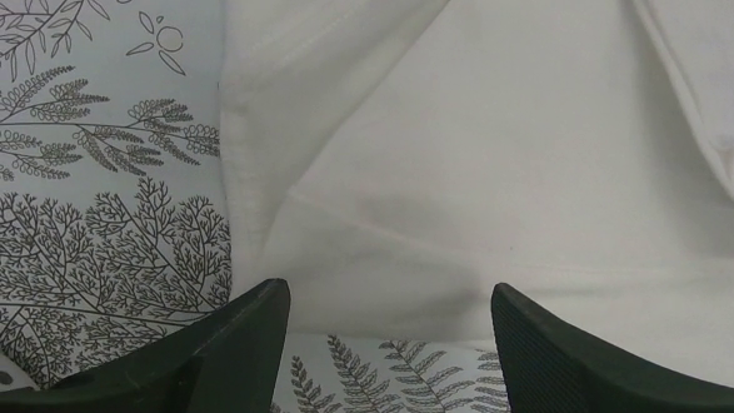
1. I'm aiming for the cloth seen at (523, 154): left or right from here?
right
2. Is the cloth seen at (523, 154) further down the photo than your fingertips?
no
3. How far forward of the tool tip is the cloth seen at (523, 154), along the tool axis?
about 2 inches
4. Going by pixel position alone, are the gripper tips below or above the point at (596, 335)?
above
